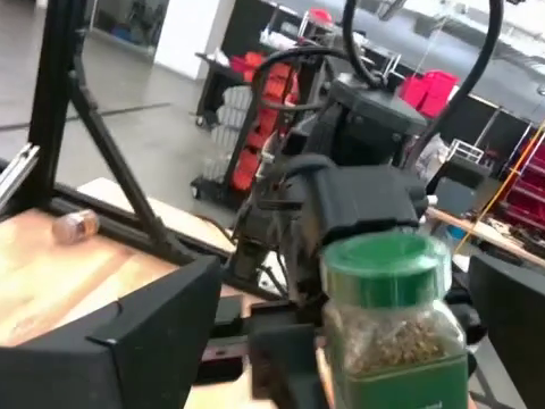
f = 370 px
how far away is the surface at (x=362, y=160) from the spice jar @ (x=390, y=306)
about 128 mm
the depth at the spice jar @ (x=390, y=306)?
about 110 mm
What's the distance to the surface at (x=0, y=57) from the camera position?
about 3949 mm
